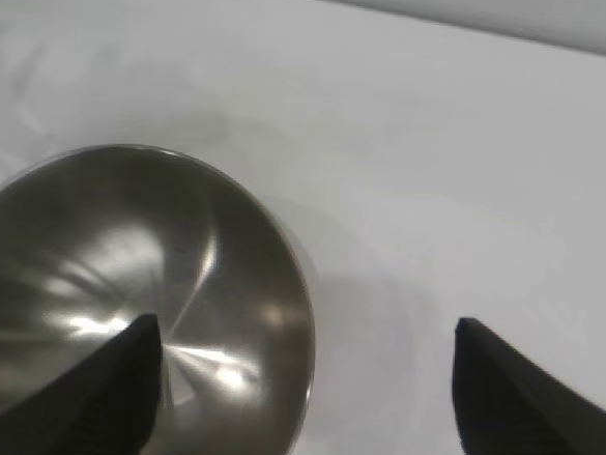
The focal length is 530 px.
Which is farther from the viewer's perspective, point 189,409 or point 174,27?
point 174,27

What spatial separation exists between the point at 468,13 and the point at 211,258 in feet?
0.963

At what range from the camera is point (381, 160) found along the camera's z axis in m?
0.401

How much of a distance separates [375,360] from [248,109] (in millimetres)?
221

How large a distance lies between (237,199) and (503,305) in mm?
193

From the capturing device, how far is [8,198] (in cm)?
35.9

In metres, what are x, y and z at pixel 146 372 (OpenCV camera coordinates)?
(-0.032, 0.030, 0.111)

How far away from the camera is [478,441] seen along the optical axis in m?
0.108

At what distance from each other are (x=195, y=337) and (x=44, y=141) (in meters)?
0.216

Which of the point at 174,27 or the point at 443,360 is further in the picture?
the point at 174,27

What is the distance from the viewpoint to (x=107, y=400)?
0.093 metres

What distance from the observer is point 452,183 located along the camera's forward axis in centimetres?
38.8

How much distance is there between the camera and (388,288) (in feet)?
1.230

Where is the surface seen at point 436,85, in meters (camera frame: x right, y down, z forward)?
(0.104, -0.111, 0.413)

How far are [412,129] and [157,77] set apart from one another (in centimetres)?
22.0

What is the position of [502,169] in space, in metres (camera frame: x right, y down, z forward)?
(0.145, -0.042, 0.386)

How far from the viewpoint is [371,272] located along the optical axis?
0.380 m

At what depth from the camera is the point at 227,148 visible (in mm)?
427

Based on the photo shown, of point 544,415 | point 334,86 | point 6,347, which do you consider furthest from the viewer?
point 334,86

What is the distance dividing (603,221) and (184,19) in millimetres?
375

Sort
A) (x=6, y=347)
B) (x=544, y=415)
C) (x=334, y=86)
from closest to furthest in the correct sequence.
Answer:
(x=544, y=415), (x=6, y=347), (x=334, y=86)

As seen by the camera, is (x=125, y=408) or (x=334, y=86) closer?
(x=125, y=408)

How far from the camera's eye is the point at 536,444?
0.084 m
